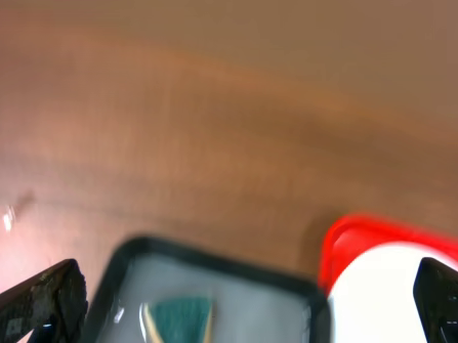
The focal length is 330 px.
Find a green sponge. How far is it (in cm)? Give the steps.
Position in the image: (178, 316)
Edges: (143, 319), (210, 319)
Span in pixels = 210 - 143 = 67 px
Actual span ~ 5.2 cm
Depth = focal length * actual span / span in pixels = 330 * 5.2 / 67 = 25.6 cm
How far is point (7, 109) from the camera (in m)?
0.360
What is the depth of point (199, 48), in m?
0.455
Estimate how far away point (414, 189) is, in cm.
41.4
